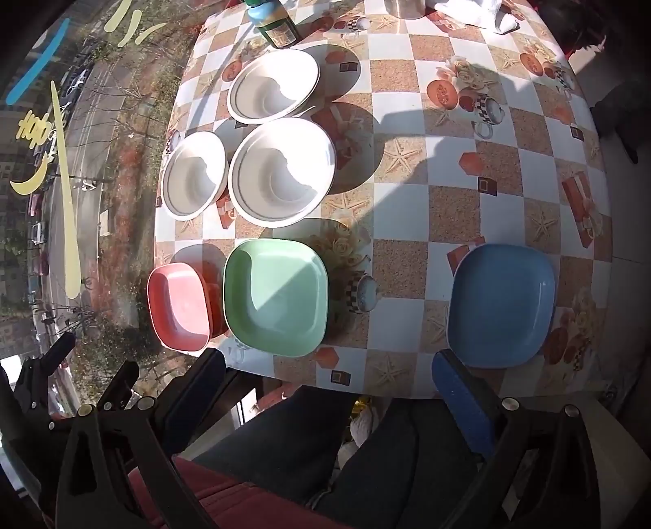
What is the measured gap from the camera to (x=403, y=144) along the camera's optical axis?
26.4cm

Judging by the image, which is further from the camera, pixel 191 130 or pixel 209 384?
pixel 191 130

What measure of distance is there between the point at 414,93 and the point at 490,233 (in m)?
0.20

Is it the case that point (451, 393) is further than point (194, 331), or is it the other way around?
point (194, 331)

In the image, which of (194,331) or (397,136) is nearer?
(397,136)

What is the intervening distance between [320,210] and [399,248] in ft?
0.35

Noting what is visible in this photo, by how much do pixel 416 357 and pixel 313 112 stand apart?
1.138ft

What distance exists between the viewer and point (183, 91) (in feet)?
1.09

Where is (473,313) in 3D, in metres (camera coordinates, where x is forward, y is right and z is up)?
(0.257, 0.170, -0.043)

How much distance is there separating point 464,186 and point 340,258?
0.576ft

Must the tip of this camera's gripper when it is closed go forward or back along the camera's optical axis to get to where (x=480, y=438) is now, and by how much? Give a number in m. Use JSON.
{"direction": "back", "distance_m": 0.074}

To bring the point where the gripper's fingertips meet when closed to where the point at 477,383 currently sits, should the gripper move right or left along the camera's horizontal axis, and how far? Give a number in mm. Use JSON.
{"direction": "right", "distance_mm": 52}

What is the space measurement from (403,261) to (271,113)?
27.6cm

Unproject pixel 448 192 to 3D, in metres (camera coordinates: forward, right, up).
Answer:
(0.257, 0.141, 0.099)

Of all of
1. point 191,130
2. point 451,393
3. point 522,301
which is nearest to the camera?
point 451,393

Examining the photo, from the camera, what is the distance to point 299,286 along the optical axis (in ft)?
1.03

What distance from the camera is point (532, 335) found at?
8.94 inches

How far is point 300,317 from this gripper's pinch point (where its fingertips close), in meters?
0.19

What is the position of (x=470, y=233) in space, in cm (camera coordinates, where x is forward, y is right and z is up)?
(25.6, 16.5, 5.1)

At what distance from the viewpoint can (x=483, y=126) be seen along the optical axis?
0.758ft

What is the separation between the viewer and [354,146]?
10.98 inches

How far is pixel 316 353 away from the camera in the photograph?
318 millimetres

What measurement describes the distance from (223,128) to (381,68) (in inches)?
10.10

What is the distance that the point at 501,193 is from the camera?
238mm

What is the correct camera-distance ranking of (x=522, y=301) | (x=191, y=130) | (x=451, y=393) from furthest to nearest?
(x=191, y=130) → (x=522, y=301) → (x=451, y=393)

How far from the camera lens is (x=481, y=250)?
0.25 meters

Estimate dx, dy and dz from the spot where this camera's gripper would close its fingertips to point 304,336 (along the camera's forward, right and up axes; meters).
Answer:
(0.188, -0.033, -0.040)
